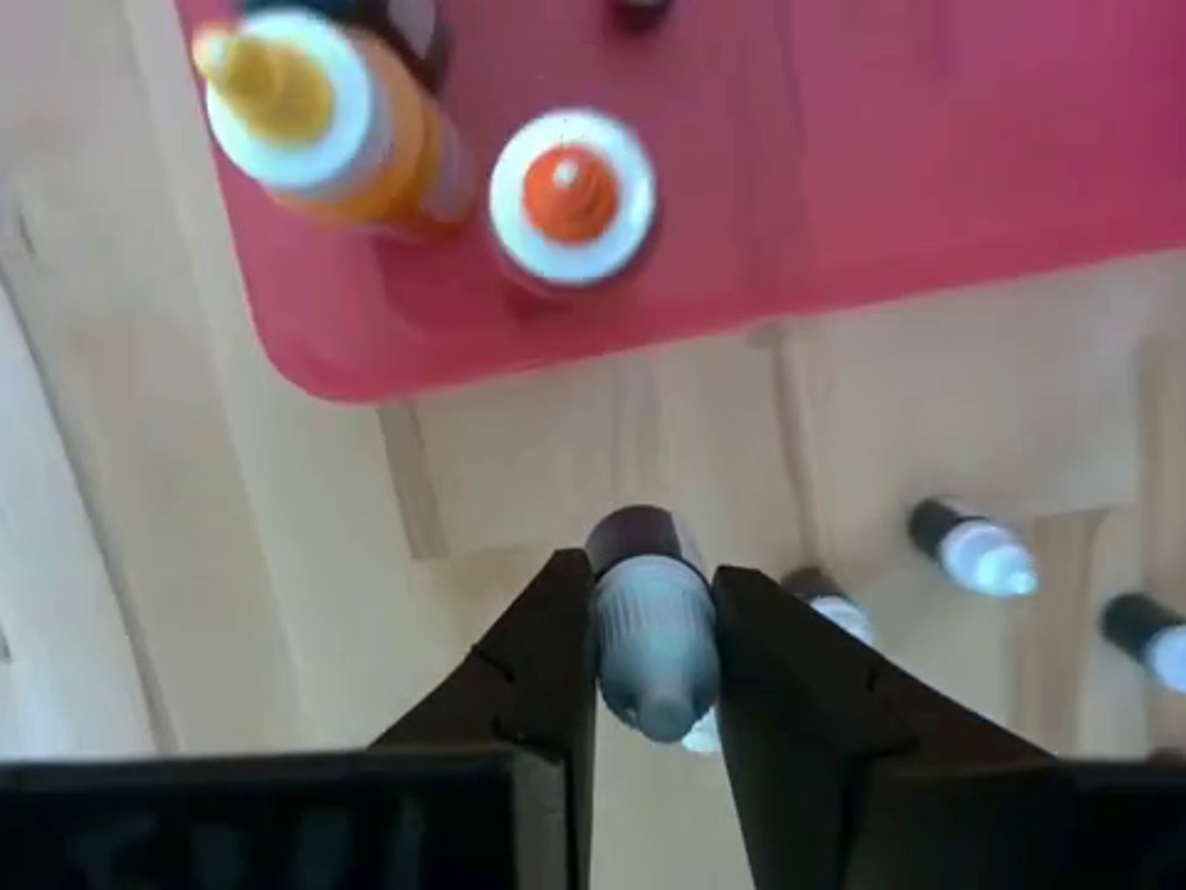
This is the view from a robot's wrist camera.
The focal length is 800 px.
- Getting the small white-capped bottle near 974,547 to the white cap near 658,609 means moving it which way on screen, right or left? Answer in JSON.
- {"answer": "left"}
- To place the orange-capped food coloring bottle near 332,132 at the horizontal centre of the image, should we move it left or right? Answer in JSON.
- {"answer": "right"}
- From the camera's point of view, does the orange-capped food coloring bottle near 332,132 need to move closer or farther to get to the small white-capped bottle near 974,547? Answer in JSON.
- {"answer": "farther"}
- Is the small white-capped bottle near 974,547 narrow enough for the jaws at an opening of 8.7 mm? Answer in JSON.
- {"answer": false}
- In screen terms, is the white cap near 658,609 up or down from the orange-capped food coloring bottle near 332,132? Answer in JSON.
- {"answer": "down"}
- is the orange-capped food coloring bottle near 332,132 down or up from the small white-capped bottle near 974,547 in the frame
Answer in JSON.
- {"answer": "up"}
